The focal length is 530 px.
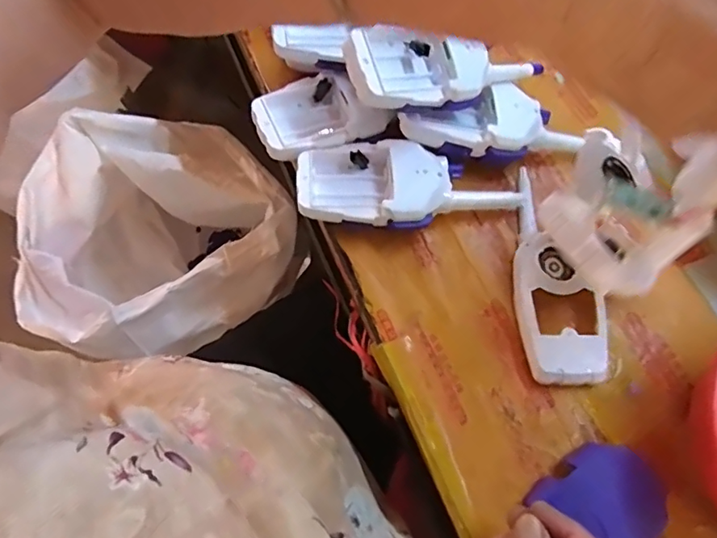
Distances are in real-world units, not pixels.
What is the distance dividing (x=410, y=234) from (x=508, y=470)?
0.572ft

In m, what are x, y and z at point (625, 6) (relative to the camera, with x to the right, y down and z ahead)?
(0.078, -0.076, 0.155)

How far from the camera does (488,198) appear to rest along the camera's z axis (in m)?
0.393

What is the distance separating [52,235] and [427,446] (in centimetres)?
52.5

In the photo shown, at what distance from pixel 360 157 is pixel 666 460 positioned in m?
0.289

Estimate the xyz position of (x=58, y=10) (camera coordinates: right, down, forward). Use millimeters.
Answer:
(-104, -90, 185)

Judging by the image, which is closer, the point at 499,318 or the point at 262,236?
the point at 499,318

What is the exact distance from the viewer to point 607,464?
33.2 centimetres

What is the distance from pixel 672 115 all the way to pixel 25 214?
68.2cm

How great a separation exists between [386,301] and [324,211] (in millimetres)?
78

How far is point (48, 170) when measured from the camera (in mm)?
637

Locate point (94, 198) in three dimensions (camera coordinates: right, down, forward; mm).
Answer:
(-322, -86, 651)

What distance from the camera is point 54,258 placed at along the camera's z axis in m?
0.629

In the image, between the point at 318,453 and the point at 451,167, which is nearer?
the point at 318,453

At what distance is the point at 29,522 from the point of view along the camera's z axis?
0.569ft

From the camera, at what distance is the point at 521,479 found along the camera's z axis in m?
0.340

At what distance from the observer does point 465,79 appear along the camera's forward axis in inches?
14.41

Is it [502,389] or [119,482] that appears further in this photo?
[502,389]

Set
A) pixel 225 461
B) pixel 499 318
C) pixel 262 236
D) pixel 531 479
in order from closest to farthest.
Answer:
pixel 225 461, pixel 531 479, pixel 499 318, pixel 262 236

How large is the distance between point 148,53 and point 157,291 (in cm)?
81.4

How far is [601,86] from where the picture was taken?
168mm

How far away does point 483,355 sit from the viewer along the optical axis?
0.371 meters

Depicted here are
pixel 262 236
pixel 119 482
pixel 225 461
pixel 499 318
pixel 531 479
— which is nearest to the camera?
pixel 119 482
